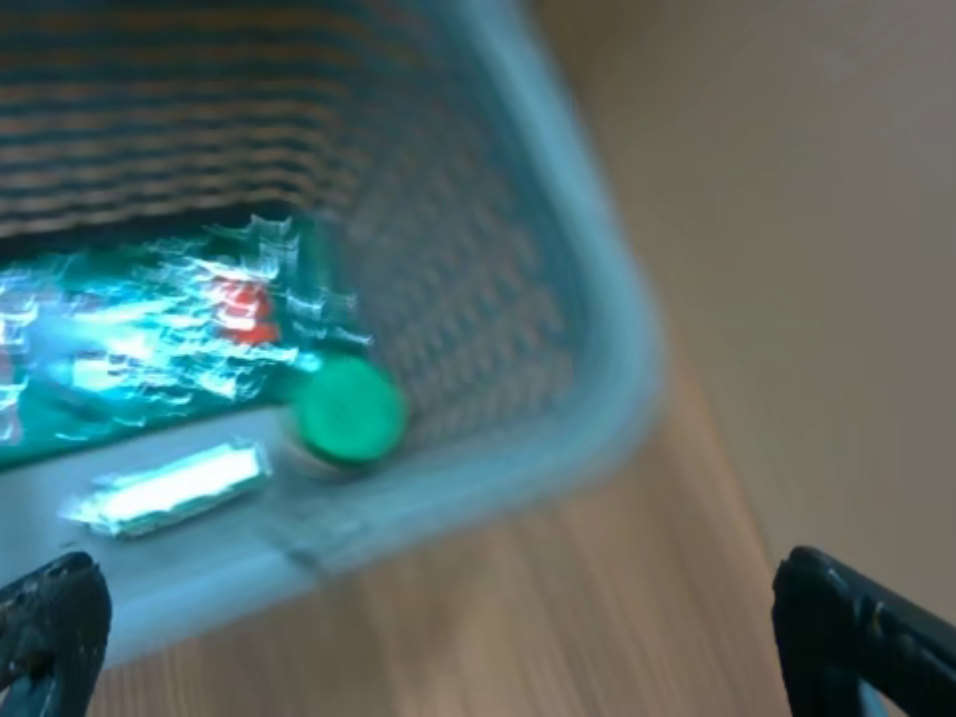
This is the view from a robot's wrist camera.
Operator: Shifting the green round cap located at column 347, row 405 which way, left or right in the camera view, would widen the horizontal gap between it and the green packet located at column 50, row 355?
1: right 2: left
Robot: 1
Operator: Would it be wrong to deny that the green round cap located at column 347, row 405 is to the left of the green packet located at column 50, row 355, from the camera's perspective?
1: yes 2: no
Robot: 2
